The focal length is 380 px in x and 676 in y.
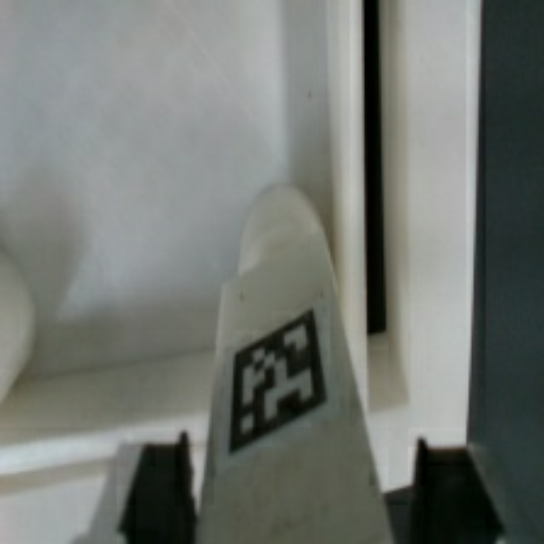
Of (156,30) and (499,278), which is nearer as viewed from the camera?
(156,30)

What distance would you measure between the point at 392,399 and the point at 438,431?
18mm

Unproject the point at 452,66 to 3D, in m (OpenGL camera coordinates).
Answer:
(0.049, 0.032, -0.108)

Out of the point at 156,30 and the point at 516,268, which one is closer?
the point at 156,30

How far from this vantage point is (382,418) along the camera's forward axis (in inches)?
5.20

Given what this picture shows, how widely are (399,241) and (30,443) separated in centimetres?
13.6

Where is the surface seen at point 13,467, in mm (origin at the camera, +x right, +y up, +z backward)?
(-96, -41, -140)

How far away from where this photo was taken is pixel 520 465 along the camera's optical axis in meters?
0.172

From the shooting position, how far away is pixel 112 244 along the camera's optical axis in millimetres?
145

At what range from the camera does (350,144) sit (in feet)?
0.435

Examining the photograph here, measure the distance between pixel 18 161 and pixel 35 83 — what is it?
0.018 m

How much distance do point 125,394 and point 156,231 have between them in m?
0.037

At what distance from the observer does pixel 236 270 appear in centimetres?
14.7

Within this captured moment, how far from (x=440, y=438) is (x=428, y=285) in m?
0.034

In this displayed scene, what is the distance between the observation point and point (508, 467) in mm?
172

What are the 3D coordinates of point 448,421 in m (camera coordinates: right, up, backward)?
(0.059, -0.030, -0.133)

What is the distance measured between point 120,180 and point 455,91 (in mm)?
112

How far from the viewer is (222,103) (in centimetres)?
13.4

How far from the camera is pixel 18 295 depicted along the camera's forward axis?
14.4cm

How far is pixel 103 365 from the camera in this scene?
0.155m

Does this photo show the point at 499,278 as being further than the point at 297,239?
Yes
